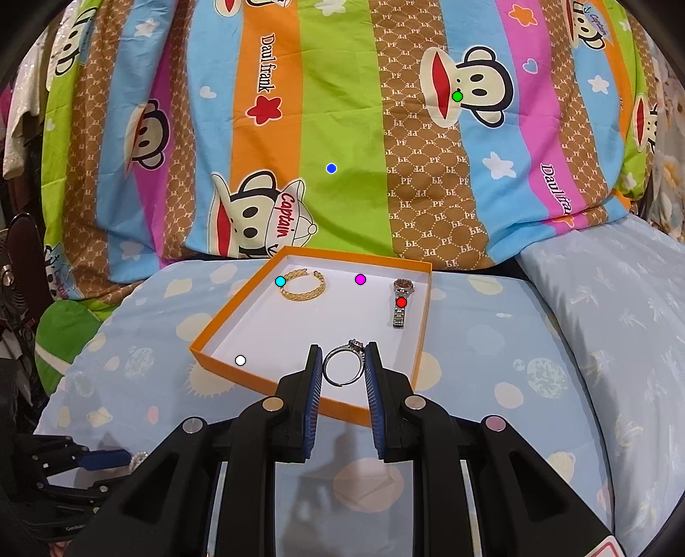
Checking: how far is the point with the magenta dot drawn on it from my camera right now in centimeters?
34 cm
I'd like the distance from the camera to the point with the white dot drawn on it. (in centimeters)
25 cm
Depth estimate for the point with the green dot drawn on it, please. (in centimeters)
37 cm
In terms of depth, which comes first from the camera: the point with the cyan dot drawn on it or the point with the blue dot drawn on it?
The point with the cyan dot drawn on it
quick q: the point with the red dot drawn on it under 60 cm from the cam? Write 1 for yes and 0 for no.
1
